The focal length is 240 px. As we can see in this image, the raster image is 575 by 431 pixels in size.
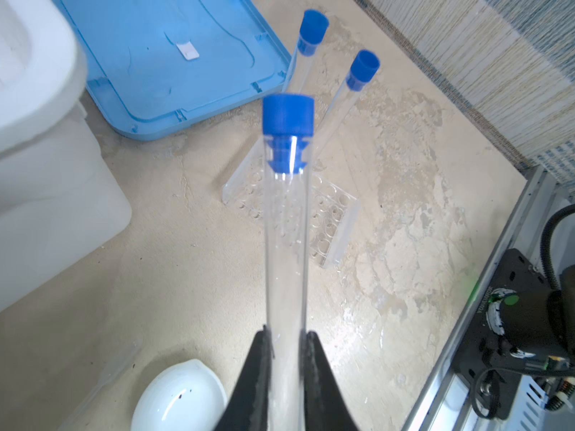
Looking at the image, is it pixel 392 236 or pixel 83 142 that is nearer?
pixel 83 142

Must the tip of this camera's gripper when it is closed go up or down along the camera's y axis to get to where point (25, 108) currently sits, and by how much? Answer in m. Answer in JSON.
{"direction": "up", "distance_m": 0.081}

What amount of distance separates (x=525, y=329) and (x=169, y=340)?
1.160 ft

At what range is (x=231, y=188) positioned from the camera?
0.270m

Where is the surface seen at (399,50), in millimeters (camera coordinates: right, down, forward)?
(209, -288, 440)

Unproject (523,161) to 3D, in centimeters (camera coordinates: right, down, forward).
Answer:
(43.8, -9.4, 44.2)

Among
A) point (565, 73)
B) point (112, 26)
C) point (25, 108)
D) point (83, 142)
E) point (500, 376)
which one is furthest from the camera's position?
point (565, 73)

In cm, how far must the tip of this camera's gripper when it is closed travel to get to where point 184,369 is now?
15.0

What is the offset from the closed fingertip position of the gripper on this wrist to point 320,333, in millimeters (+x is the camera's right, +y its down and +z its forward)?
(33, 63, 153)

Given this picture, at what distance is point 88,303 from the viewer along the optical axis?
0.682 feet

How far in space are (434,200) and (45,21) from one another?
15.68 inches

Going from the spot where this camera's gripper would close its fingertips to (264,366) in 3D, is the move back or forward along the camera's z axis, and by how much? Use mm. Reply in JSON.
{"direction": "back", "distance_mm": 22}

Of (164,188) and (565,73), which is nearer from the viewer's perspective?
(164,188)

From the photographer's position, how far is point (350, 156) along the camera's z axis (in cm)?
33.0

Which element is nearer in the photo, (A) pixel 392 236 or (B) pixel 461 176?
(A) pixel 392 236

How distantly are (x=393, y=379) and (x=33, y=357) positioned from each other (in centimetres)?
31.5

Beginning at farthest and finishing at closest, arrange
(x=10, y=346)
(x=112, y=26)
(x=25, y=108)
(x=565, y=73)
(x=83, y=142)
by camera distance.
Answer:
(x=565, y=73) → (x=112, y=26) → (x=10, y=346) → (x=83, y=142) → (x=25, y=108)

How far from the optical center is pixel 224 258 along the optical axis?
0.809 feet

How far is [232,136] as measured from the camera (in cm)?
29.3

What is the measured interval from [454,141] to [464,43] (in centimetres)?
17.5

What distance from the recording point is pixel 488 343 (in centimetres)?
28.4

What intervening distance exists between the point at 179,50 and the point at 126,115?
4.36 inches

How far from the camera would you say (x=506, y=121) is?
43.9 cm

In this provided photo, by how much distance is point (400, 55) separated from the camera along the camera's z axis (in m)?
0.435

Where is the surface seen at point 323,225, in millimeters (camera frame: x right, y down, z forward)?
(42, 10, 286)

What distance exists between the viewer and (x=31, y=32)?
86mm

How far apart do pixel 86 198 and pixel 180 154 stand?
0.424 ft
